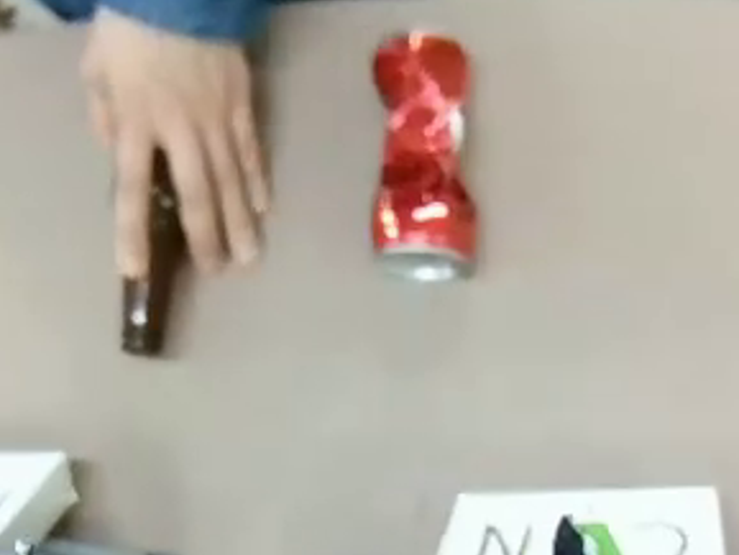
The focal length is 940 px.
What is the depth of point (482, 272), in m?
0.49
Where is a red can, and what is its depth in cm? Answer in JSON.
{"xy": [423, 67], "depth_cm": 47.7}
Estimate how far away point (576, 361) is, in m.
0.47
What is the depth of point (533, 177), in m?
0.49
